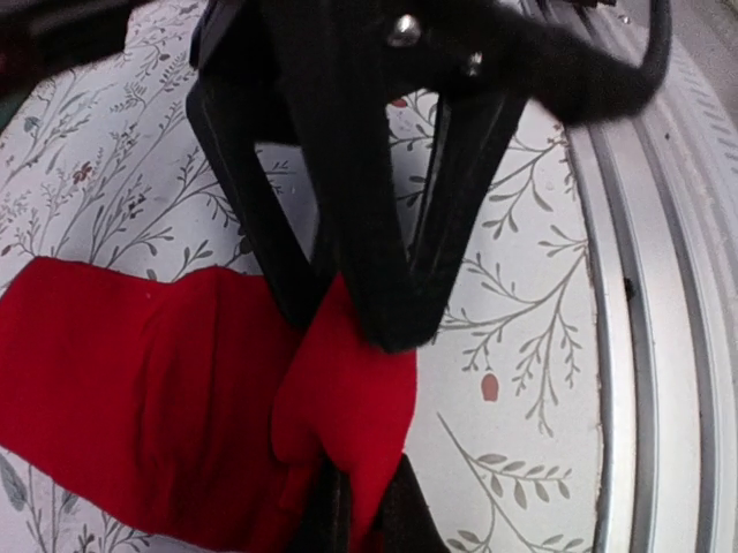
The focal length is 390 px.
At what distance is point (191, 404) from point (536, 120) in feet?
0.579

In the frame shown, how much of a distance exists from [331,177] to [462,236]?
1.34 inches

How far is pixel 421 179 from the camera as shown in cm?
14.6

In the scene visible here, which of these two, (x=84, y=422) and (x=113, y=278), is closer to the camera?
(x=84, y=422)

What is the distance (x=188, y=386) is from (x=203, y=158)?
10.3cm

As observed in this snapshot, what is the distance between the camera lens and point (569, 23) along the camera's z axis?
0.657 feet

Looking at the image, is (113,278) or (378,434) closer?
(378,434)

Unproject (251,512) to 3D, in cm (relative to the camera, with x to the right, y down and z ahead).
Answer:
(-3.2, 6.7, 9.2)

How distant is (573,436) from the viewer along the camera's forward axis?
0.100 metres

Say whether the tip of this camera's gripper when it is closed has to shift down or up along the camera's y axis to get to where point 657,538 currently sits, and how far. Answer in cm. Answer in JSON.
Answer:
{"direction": "down", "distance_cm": 3.3}

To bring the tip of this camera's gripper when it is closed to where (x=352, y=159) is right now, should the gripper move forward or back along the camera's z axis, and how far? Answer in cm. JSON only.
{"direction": "back", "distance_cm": 3.2}

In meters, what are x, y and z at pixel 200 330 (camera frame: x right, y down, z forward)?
(-0.051, 0.018, 0.113)

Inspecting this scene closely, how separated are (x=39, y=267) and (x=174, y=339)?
3.25 inches

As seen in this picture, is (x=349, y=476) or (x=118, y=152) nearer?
(x=349, y=476)

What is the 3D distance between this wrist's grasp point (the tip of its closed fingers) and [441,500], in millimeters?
24

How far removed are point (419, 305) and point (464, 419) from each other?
4.8 centimetres

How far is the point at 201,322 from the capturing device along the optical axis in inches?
4.50

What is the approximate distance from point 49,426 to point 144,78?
20.7 cm

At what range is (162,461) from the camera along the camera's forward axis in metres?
0.096

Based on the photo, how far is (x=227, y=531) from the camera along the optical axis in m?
0.089

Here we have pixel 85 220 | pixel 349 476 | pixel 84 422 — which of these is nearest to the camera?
pixel 349 476

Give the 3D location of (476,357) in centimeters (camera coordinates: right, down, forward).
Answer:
(3.4, 2.6, 11.4)

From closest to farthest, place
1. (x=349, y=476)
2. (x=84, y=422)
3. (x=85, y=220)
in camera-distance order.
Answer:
(x=349, y=476) → (x=84, y=422) → (x=85, y=220)

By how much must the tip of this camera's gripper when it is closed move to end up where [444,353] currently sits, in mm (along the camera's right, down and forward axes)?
(23, -27, 22)

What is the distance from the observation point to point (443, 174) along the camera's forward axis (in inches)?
3.30

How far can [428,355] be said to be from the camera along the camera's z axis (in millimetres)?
116

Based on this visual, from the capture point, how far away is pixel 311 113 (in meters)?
0.060
